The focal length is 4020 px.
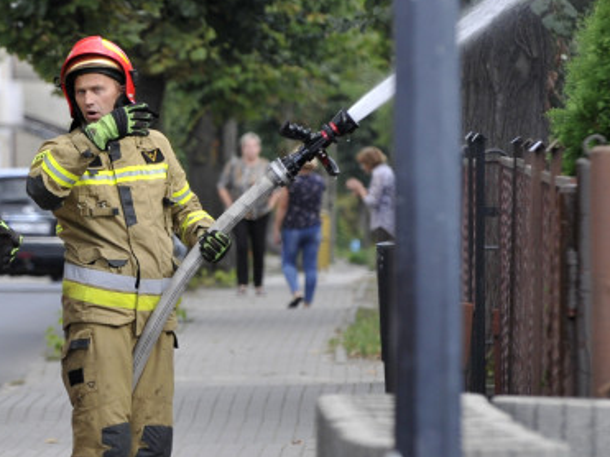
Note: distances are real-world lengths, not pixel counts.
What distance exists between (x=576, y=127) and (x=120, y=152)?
3831 mm

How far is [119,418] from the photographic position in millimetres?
14668

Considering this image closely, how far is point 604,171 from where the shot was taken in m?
9.69

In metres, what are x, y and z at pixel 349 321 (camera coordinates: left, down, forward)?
(-0.50, 1.04, 45.25)

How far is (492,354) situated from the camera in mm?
14967

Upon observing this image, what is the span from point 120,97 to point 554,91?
555 cm

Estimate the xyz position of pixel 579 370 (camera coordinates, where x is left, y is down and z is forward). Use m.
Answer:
(-0.71, 0.37, 10.38)

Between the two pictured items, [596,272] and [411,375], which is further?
[596,272]

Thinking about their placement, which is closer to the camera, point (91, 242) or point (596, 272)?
point (596, 272)

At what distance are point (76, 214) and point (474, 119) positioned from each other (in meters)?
9.15

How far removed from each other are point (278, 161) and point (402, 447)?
7702mm

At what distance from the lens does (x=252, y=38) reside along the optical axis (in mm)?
45848

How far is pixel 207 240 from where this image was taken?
1487cm

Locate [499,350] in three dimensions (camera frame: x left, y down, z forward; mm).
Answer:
(-694, 439, 14458)

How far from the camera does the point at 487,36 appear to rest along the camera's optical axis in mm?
24123

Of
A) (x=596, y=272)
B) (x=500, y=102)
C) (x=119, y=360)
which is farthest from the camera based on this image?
(x=500, y=102)

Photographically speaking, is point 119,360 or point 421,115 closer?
point 421,115

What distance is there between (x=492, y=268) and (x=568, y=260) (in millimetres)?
4693

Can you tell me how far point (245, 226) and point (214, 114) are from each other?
5564 mm

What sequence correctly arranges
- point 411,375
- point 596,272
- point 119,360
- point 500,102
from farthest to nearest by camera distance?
point 500,102, point 119,360, point 596,272, point 411,375

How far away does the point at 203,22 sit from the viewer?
43.8 metres

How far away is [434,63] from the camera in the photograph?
7.10 metres

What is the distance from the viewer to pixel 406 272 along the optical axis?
23.6 ft
